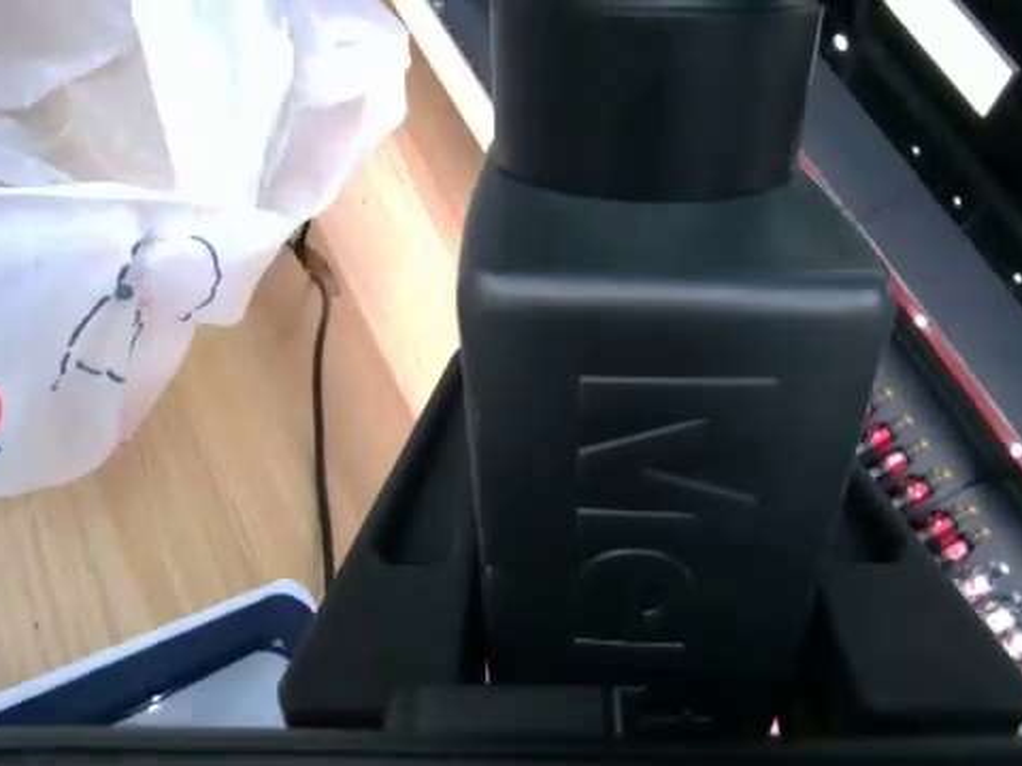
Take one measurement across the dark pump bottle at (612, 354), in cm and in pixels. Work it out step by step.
True size: about 3.3 cm
Endpoints: (463, 354), (878, 354)
Size in pixels = 878 - 463 = 415 px
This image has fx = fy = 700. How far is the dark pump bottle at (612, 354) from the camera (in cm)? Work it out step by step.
Depth = focal length * true size / size in pixels = 700 * 3.3 / 415 = 5.6 cm
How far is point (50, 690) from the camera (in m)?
0.129
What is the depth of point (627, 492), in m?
0.062
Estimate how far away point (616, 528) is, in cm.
6.4
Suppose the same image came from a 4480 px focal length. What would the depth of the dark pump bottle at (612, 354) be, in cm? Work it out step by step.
Depth = focal length * true size / size in pixels = 4480 * 3.3 / 415 = 35.6 cm
